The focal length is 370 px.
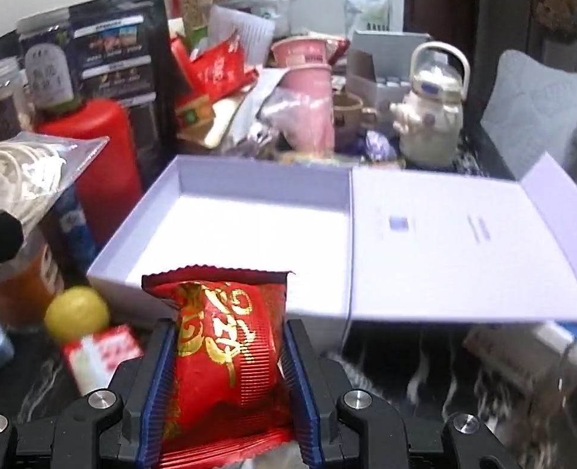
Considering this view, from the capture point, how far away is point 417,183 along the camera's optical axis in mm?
395

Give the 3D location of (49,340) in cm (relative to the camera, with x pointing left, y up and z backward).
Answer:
(22.1, -10.3, -28.3)

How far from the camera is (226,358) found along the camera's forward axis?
3.65 inches

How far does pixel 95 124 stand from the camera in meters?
0.315

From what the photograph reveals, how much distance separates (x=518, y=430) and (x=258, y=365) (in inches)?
11.13

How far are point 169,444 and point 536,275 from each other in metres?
0.317

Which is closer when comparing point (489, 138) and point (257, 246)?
point (257, 246)

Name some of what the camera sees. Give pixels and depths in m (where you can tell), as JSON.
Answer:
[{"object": "box", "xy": [237, 206], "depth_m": 0.457}, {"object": "white teapot", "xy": [428, 116], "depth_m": 0.496}, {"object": "red bottle", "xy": [94, 157]}]

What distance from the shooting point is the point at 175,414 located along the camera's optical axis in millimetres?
87

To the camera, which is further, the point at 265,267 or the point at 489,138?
the point at 489,138

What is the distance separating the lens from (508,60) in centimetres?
69.4

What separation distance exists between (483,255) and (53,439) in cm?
33.0

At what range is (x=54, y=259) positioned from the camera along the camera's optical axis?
333mm

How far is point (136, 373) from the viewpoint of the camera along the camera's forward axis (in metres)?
0.084

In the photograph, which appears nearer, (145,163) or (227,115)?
(145,163)

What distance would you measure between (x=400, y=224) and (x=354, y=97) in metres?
0.340

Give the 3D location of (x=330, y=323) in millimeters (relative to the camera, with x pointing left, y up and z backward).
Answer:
(-32, -66, -267)

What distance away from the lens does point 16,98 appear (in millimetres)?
241
